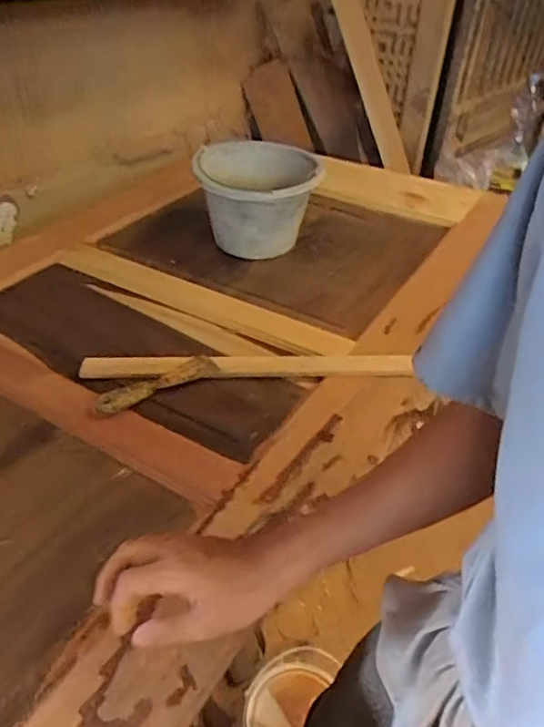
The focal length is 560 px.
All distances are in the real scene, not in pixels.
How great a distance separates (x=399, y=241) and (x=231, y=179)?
1.222 feet

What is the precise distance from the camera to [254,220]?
3.364 ft

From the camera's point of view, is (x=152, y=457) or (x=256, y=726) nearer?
(x=152, y=457)

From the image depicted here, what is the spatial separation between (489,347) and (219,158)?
820 millimetres

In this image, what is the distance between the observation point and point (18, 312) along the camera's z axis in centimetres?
104.8

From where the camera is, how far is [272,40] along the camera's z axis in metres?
1.88

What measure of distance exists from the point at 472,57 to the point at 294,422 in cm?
189.6

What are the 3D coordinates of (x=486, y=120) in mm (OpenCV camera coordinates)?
(916, -1037, 2392)

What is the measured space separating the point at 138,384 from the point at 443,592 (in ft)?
1.60

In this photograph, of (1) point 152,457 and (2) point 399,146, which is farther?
(2) point 399,146

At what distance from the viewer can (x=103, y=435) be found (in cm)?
72.0

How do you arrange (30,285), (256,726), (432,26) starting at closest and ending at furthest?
(256,726) < (30,285) < (432,26)

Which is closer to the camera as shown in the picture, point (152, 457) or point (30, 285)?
point (152, 457)

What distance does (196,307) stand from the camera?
0.97m

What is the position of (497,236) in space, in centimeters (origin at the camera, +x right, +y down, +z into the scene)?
(13.9, -7.8, 34.5)

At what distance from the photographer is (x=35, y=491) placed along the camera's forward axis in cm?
65.2

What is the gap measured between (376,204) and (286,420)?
816 millimetres

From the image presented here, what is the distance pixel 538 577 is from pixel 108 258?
98.4 cm

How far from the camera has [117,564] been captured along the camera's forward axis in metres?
0.44

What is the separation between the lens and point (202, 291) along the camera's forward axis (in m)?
1.01

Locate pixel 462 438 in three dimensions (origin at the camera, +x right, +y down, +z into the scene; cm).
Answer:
(14.8, 5.8, 43.4)

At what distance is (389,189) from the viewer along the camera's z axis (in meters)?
1.40

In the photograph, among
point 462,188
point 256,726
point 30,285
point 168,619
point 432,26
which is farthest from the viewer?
point 432,26
